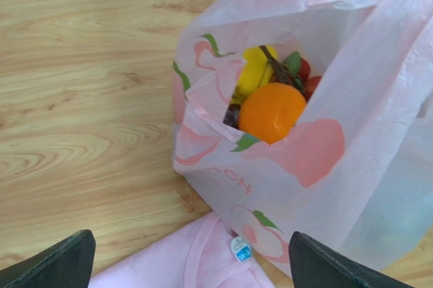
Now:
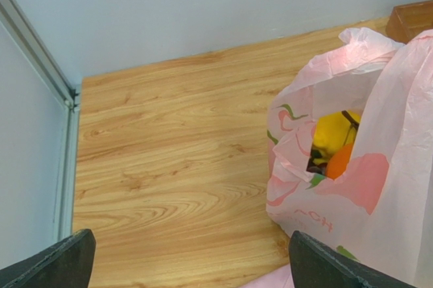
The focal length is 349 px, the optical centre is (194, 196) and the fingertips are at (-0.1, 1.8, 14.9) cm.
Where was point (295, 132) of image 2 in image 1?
[216, 73]
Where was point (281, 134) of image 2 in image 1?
[196, 72]
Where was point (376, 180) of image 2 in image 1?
[324, 152]
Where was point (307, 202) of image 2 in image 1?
[228, 163]
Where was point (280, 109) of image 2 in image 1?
[199, 39]
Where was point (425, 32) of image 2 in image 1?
out of view
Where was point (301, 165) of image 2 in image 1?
[219, 114]
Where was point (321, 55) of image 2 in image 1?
out of view
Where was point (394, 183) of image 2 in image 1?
[353, 162]
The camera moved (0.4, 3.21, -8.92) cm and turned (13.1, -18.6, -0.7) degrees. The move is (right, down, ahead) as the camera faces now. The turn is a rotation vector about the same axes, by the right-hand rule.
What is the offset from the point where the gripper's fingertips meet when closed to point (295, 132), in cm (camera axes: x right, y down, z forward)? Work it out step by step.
Same point in image 1: (216, 73)
Lens distortion: small
With the camera's turn undone = (216, 73) rotated by (-13.1, 18.6, 0.7) degrees = (333, 153)
Shift in x = 333 − 295 = 38 px
Pixels from centre = 333 − 194 = 139 px
Depth = (focal length × move right − pixels from centre × move ahead) ÷ shift = (349 × 0.4 − 139 × (-8.92)) ÷ 38 = (139.6 − (-1239.88)) ÷ 38 = 1379.48 ÷ 38 = 36.3 cm
Right of the camera = (x − centre x) × depth ÷ focal length = (295 − 194) × 36.3 ÷ 349 = 10.5 cm
Down from the camera = (y − centre y) × depth ÷ focal length = (132 − 196) × 36.3 ÷ 349 = -6.7 cm
Offset = (right, down, depth) − fingertips = (10.5, -6.7, 36.3) − (-0.1, 1.8, 14.9) = (10.6, -8.5, 21.4) cm
If I closed now, would that point be between the fingertips? no
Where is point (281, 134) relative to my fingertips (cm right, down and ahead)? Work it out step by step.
Same point in image 1: (196, 72)
Lens distortion: small
With the camera's turn undone = (196, 72) rotated by (-13.1, 18.6, 0.7) degrees = (312, 154)
Shift in x = 312 − 281 = 31 px
Pixels from centre = 312 − 194 = 118 px
Depth = (focal length × move right − pixels from centre × move ahead) ÷ shift = (349 × 0.4 − 118 × (-8.92)) ÷ 31 = (139.6 − (-1052.56)) ÷ 31 = 1192.16 ÷ 31 = 38.5 cm
Right of the camera = (x − centre x) × depth ÷ focal length = (281 − 194) × 38.5 ÷ 349 = 9.6 cm
Down from the camera = (y − centre y) × depth ÷ focal length = (134 − 196) × 38.5 ÷ 349 = -6.8 cm
Offset = (right, down, depth) − fingertips = (9.6, -6.8, 38.5) − (-0.1, 1.8, 14.9) = (9.7, -8.6, 23.6) cm
If I closed now, would that point be between the fingertips? no
